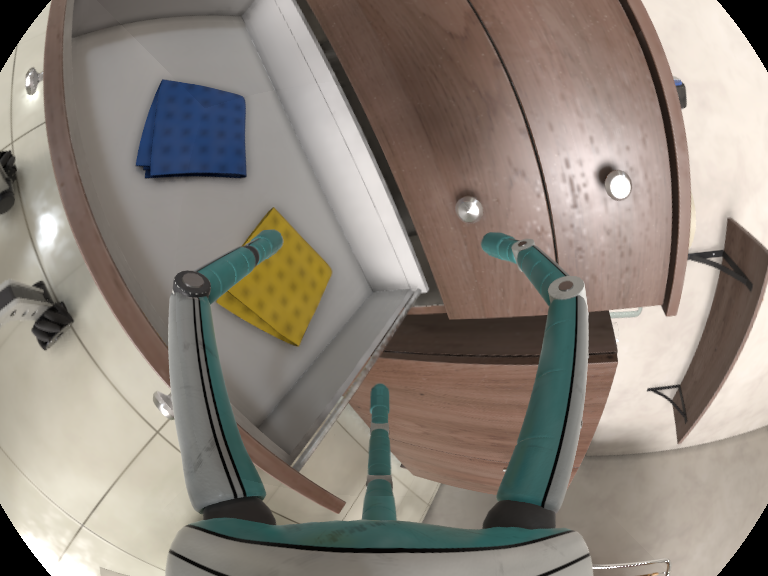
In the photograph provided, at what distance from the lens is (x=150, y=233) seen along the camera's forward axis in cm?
22.7

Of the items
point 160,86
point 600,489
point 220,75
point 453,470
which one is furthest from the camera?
point 600,489

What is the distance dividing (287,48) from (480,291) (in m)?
0.533

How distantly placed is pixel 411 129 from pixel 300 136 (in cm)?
23.7

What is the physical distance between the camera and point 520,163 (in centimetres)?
25.3

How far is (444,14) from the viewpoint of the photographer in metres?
0.178

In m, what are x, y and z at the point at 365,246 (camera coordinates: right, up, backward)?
(-0.035, 0.078, -0.495)

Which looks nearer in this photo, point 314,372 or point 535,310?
point 535,310

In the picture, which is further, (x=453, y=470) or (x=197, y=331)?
(x=453, y=470)

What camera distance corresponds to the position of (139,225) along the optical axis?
0.702ft

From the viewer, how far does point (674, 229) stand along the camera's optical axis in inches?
6.97

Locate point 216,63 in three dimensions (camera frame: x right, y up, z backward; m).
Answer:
(-0.282, 0.377, -0.267)

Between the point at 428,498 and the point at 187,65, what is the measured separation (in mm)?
2121

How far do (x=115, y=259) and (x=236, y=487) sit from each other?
0.232 m

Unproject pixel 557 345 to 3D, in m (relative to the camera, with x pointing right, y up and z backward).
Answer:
(0.047, -0.016, -0.060)

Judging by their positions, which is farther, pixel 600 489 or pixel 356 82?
pixel 600 489

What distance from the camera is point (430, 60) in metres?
0.224

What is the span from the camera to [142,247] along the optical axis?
21.8 cm

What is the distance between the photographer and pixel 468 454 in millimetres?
644

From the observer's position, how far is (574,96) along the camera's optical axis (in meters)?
0.176

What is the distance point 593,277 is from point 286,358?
456 millimetres

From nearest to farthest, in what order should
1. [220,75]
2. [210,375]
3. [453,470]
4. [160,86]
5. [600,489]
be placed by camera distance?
1. [210,375]
2. [160,86]
3. [220,75]
4. [453,470]
5. [600,489]

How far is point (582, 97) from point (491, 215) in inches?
7.46
